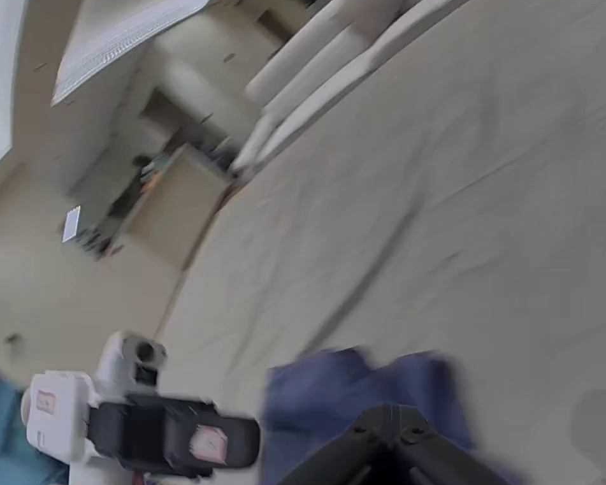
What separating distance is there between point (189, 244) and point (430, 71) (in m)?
4.154

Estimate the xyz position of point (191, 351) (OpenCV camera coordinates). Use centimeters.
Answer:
(-28.2, 26.0, 85.0)

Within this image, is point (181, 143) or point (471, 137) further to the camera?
point (181, 143)

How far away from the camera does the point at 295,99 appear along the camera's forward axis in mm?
2738

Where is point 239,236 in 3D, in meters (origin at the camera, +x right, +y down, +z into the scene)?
(-0.190, -0.019, 1.078)

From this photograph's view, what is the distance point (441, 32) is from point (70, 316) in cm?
364.4

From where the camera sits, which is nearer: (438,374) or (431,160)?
(438,374)

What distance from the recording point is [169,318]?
52.69 inches

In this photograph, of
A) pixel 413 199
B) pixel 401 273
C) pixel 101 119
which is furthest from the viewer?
pixel 101 119

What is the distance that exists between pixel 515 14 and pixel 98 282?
3858 millimetres

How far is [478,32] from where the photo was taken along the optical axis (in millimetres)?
598

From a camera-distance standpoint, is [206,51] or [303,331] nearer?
[303,331]

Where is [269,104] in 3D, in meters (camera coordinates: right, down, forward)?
(-0.314, -1.138, 2.913)

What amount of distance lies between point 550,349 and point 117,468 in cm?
32.9

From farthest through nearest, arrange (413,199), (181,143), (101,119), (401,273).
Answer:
1. (181,143)
2. (101,119)
3. (413,199)
4. (401,273)

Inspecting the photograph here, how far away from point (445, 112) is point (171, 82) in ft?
18.502

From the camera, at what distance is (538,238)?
0.830ft

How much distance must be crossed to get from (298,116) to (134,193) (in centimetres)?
542.2

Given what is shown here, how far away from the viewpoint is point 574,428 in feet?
0.510

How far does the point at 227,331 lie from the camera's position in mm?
706

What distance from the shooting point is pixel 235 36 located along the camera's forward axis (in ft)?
19.548

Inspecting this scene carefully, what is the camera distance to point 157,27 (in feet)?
14.906

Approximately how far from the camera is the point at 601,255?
0.643 feet
